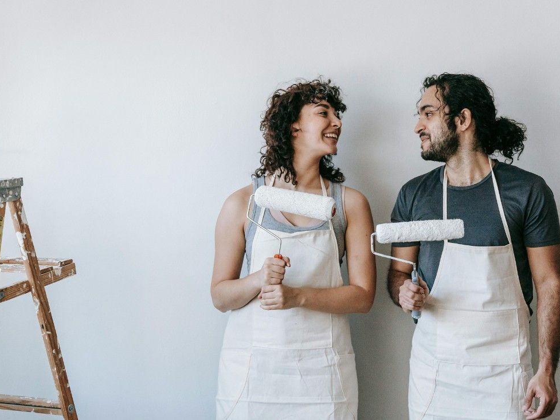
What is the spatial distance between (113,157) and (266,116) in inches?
25.1

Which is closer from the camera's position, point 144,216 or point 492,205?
point 492,205

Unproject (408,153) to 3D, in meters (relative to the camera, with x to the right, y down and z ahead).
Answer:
(0.46, -0.20, 1.95)

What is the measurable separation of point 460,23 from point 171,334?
1.54 m

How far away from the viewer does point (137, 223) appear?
2033mm

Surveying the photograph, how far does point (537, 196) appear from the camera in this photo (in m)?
1.55

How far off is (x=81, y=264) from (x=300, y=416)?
1019 mm

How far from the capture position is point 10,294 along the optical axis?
55.4 inches

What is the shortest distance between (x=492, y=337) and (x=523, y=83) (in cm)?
91

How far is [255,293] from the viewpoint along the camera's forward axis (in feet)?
5.29

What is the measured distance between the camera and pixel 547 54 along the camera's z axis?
189 centimetres

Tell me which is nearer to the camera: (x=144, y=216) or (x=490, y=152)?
(x=490, y=152)

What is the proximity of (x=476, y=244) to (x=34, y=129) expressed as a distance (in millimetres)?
1629

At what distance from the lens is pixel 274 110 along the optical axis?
5.78 feet

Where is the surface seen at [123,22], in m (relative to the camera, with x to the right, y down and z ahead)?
(-0.58, -0.70, 2.00)

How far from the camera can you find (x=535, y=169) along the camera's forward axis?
1904mm

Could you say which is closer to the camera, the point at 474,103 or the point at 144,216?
the point at 474,103

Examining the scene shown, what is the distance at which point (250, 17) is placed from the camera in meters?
1.96

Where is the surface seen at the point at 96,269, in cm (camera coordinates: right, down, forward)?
(-70, 23, 206)

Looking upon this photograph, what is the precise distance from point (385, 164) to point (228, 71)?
26.1 inches

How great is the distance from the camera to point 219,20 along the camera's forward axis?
1.97m
